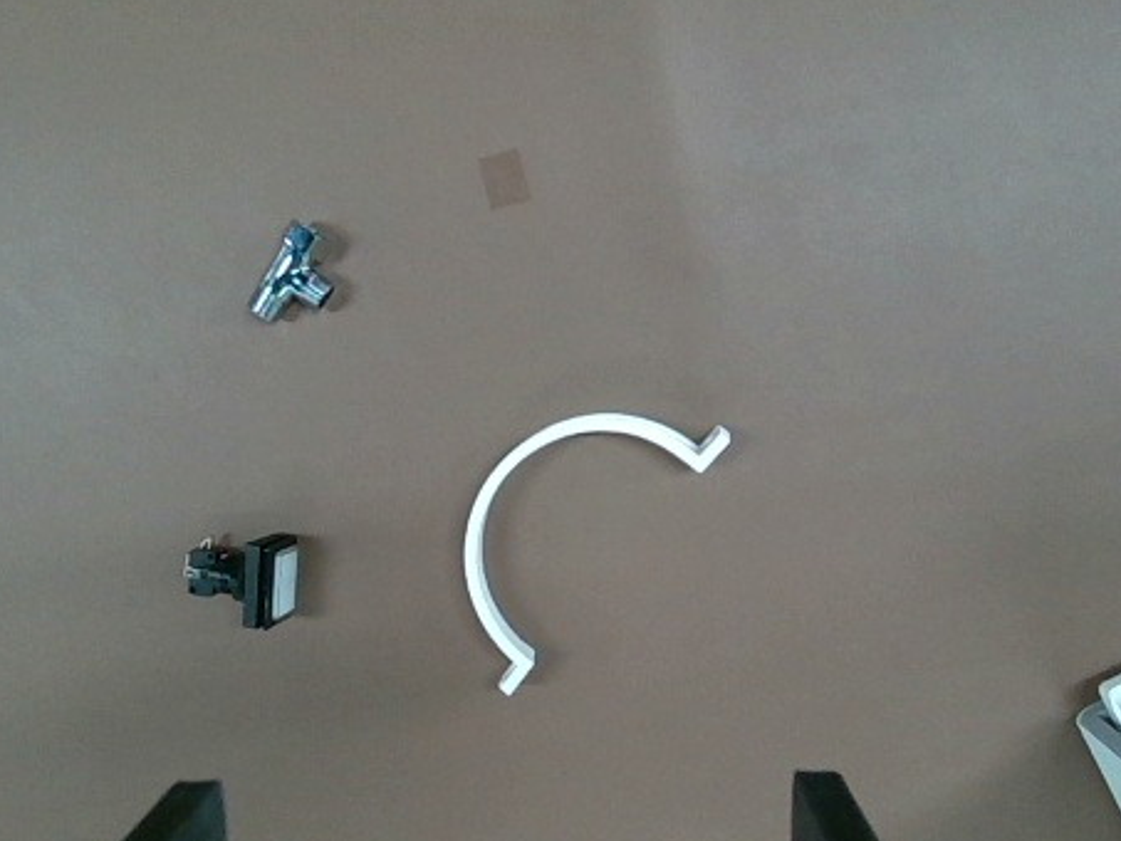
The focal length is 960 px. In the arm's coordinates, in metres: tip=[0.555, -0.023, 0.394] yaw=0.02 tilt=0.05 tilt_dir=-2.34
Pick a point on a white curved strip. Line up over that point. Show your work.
White curved strip: at (585, 424)
Going straight down, the gripper lands at: (581, 456)
Error right in the picture: about 0.002 m
Error up in the picture: about 0.020 m
Picture right, in the arm's axes = (cos(yaw), sin(yaw)) = (cos(0.02), sin(0.02)) = (1.000, 0.020)
Picture up, in the arm's axes = (-sin(yaw), cos(yaw)) = (-0.020, 1.000)
Move = error right * picture right + error up * picture up = 0.002 * (1.000, 0.020) + 0.020 * (-0.020, 1.000) = (0.002, 0.020) m
New position = tip + move = (0.555, -0.023) + (0.002, 0.020) = (0.557, -0.003) m
Length of the move = sqrt(0.002^2 + 0.020^2) = 0.02010 m
Lined up to begin with (within 0.02 m)? 0.02010 >= 0.02, so no
